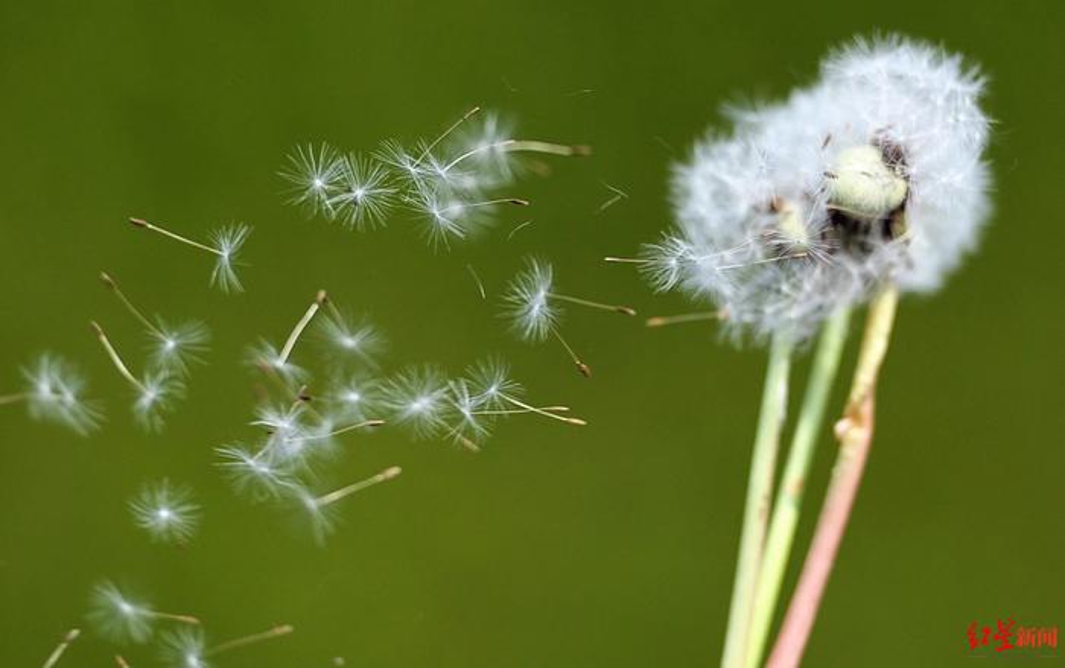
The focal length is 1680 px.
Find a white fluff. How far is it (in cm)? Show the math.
Location: (834, 192)
Endpoints: (658, 286), (983, 82)
Size in pixels = sqrt((983 - 658)^2 + (286 - 82)^2) = 384 px
True size: about 4.8 cm
Distance = focal length * true size / size in pixels = 1680 * 4.8 / 384 = 21.0 cm
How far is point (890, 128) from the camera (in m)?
0.208
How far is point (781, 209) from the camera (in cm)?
20.5
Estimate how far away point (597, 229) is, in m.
0.293
